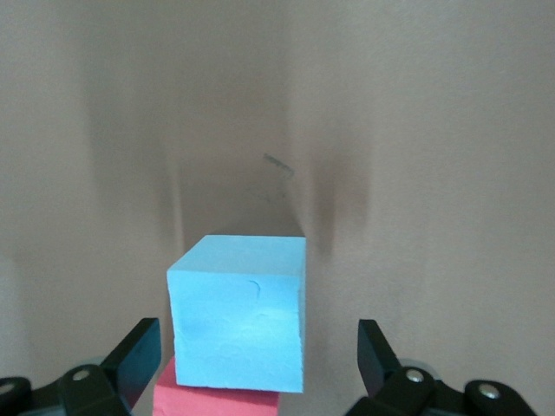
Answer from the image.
side-to-side offset of the red block at [217, 403] from fingertips
In centimeters, please. Tell me briefly.

Close to 1.7 centimetres left.

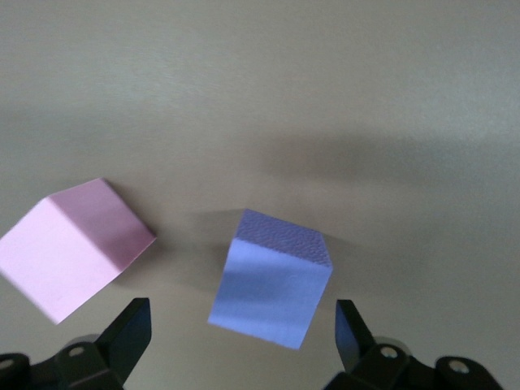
side-to-side offset of the pink block at [69, 244] from fingertips
In centimeters, please. Tell me briefly.

Close to 10.4 centimetres left.

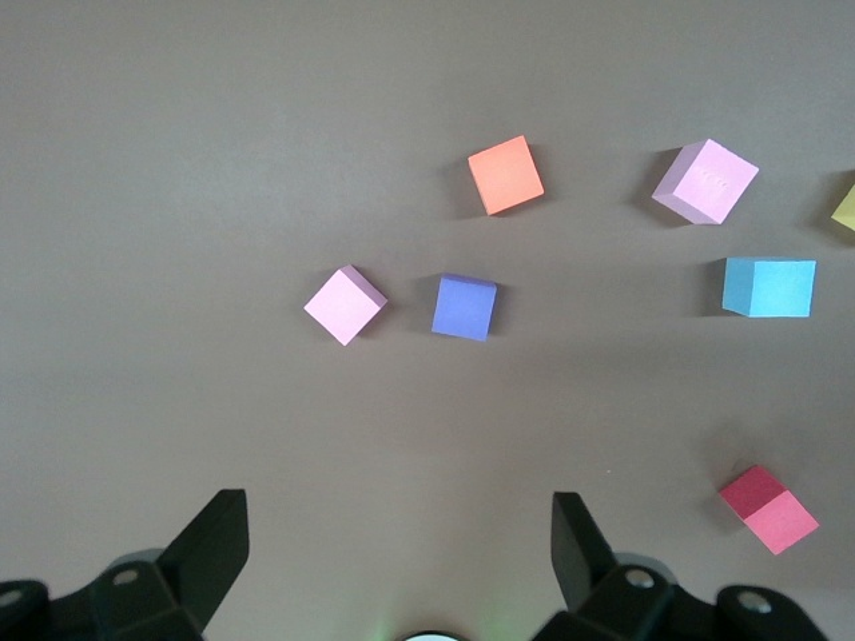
side-to-side offset of the pink block at [346, 305] from fingertips
In centimeters, please. Tell me briefly.

Close to 8.3 centimetres left.

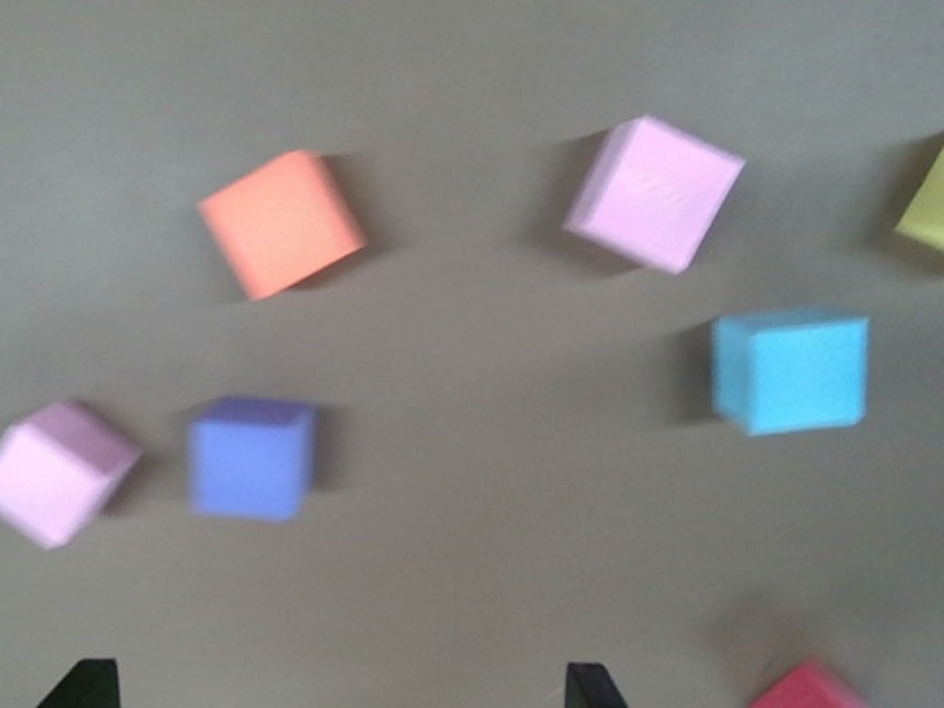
side-to-side offset of the purple cube at [247, 460] from fingertips
In centimeters, please. Tell me briefly.

Close to 7.6 centimetres left.

